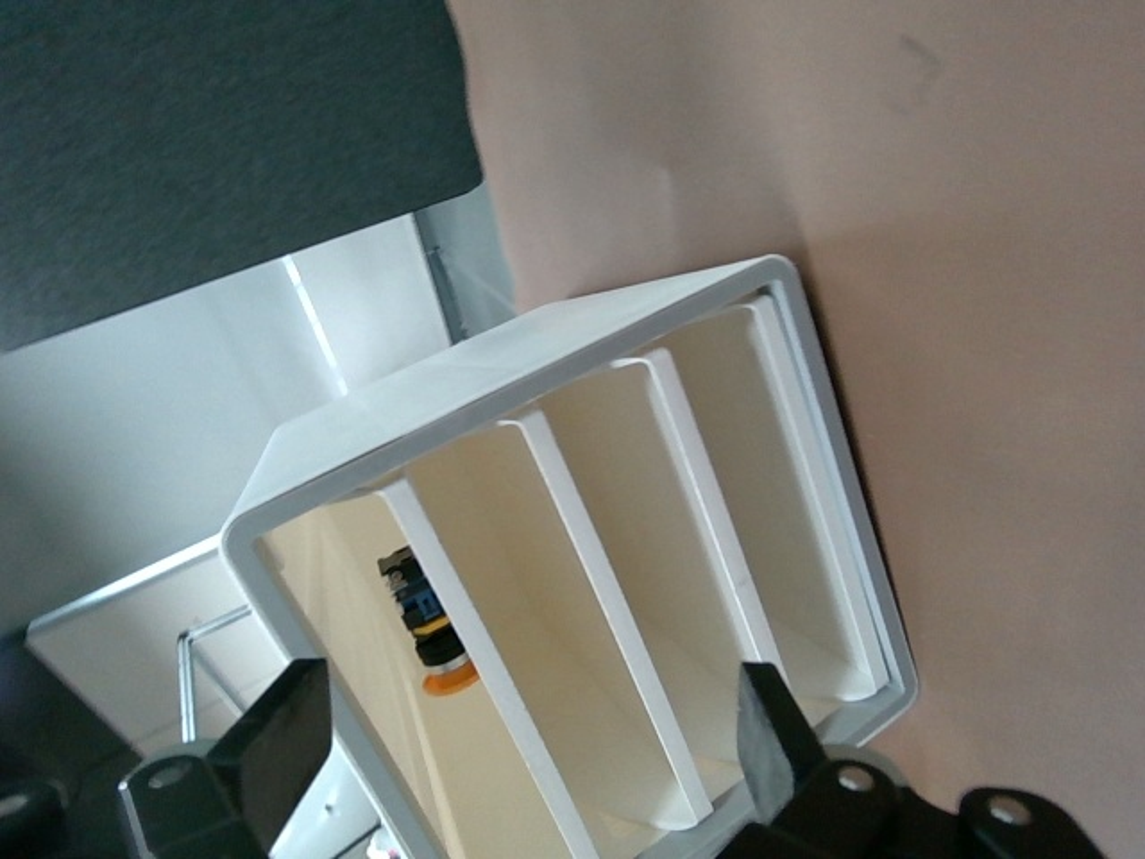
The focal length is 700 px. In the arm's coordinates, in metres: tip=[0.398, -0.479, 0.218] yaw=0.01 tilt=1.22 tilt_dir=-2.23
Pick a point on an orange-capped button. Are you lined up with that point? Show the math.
Orange-capped button: pixel (430, 629)
Where the gripper would land if lowered vertically: (1108, 344)
Offset right in the picture ≈ -0.108 m
Offset up in the picture ≈ -0.167 m
Picture right, in the arm's axes = (cos(yaw), sin(yaw)) = (cos(0.01), sin(0.01)) = (1.000, 0.010)
Picture up, in the arm's axes = (-sin(yaw), cos(yaw)) = (-0.010, 1.000)
Move = offset right * picture right + offset up * picture up = -0.108 * (1.000, 0.010) + (-0.167) * (-0.010, 1.000) = (-0.106, -0.168) m
Target = tip + move = (0.398, -0.479) + (-0.106, -0.168) = (0.292, -0.647) m
Length of the move = sqrt((-0.106)^2 + (-0.168)^2) = 0.199 m
Lined up (within 0.02 m)? 0.199 >= 0.02, so no
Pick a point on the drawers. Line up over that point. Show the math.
Drawers: pixel (609, 591)
Where the gripper would land if lowered vertically: (1108, 344)
Offset right in the picture ≈ -0.067 m
Offset up in the picture ≈ -0.142 m
Picture right, in the arm's axes = (cos(yaw), sin(yaw)) = (cos(0.01), sin(0.01)) = (1.000, 0.010)
Picture up, in the arm's axes = (-sin(yaw), cos(yaw)) = (-0.010, 1.000)
Move = offset right * picture right + offset up * picture up = -0.067 * (1.000, 0.010) + (-0.142) * (-0.010, 1.000) = (-0.066, -0.143) m
Target = tip + move = (0.398, -0.479) + (-0.066, -0.143) = (0.332, -0.622) m
Length of the move = sqrt((-0.066)^2 + (-0.143)^2) = 0.157 m
Lined up to begin with (within 0.02 m)? 0.157 >= 0.02, so no
